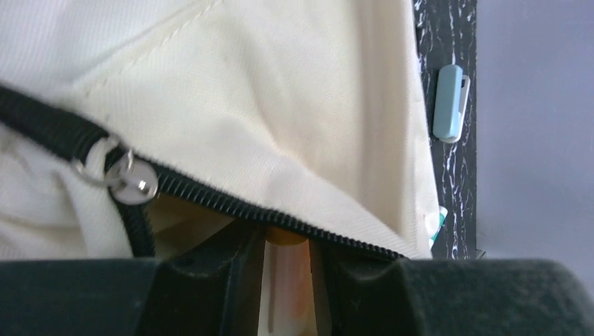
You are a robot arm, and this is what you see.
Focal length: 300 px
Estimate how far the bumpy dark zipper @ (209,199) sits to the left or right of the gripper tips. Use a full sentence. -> To line the gripper up with the bumpy dark zipper @ (209,199), it needs to move 18 millimetres left.
